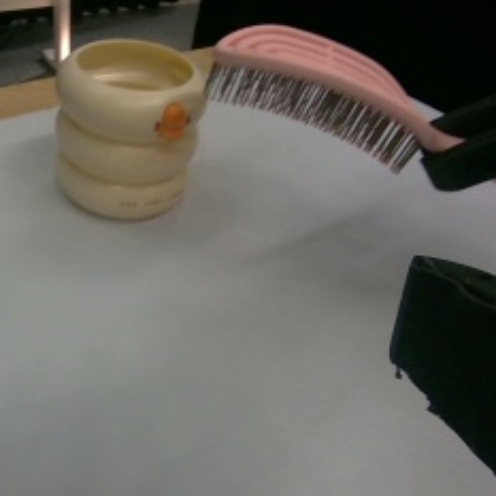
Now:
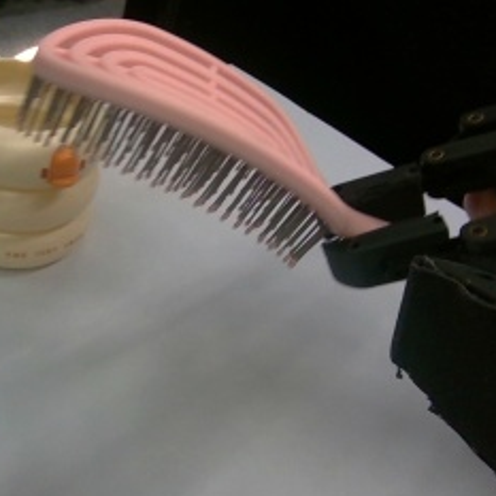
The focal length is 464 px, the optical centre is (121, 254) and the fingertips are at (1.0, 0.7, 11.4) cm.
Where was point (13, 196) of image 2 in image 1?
[129, 151]
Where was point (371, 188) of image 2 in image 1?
[459, 117]
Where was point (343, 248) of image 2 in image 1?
[436, 158]
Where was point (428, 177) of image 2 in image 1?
out of view
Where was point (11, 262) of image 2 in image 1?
[124, 212]
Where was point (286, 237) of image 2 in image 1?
[392, 154]
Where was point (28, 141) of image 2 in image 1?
[145, 99]
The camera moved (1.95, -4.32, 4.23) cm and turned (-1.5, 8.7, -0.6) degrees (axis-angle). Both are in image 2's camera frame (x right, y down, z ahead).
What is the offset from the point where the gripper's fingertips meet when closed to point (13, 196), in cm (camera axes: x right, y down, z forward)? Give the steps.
In image 1: (129, 151)
Lens distortion: small
With the camera's turn undone = (129, 151) rotated by (1.5, -8.7, 0.6) degrees = (59, 137)
Shift in y = 137 - 196 = -59 px
Pixels from centre = 137 - 254 = -117 px
Depth = (focal length · move down - pixels from centre · move ahead) / shift = (464 · (-4.32) - (-117) · 4.23) / (-59) = (-2004.48 - (-494.91)) / (-59) = -1509.57 / (-59) = 25.6 cm
Right of the camera = (x - centre x) · depth / focal length = (13 - 121) · 25.6 / 464 = -6.0 cm
Down from the camera = (y - centre y) · depth / focal length = (196 - 254) · 25.6 / 464 = -3.2 cm
From the fingertips = (right, down, depth) - fingertips = (-6.0, -3.2, 25.6) - (1.0, 0.7, 11.4) = (-7.0, -3.9, 14.2) cm
Between the fingers? no
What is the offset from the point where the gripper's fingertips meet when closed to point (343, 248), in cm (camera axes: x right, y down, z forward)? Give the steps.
In image 1: (436, 158)
Lens distortion: small
With the camera's turn undone = (436, 158) rotated by (1.5, -8.7, 0.6) degrees = (344, 157)
Shift in y = 157 - 248 = -91 px
Pixels from centre = 157 - 254 = -97 px
Depth = (focal length · move down - pixels from centre · move ahead) / shift = (464 · (-4.32) - (-97) · 4.23) / (-91) = (-2004.48 - (-410.31)) / (-91) = -1594.17 / (-91) = 17.5 cm
Right of the camera = (x - centre x) · depth / focal length = (343 - 121) · 17.5 / 464 = 8.4 cm
Down from the camera = (y - centre y) · depth / focal length = (248 - 254) · 17.5 / 464 = -0.2 cm
From the fingertips = (right, down, depth) - fingertips = (8.4, -0.2, 17.5) - (1.0, 0.7, 11.4) = (7.4, -0.9, 6.1) cm
Between the fingers? no
